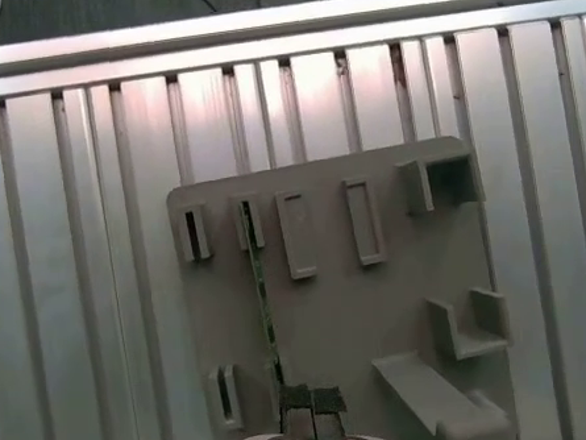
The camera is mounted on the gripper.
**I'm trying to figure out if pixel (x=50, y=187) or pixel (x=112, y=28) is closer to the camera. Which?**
pixel (x=50, y=187)

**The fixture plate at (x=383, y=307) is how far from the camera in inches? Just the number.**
14.2

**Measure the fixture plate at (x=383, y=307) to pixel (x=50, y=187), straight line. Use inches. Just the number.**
9.6

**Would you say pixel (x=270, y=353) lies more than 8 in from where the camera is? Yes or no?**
Yes.

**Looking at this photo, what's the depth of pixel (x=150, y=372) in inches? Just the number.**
14.0

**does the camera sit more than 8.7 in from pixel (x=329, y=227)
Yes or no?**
Yes.

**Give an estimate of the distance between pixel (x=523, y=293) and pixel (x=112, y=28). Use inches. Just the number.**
43.3

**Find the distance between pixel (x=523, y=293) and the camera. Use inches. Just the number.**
14.7

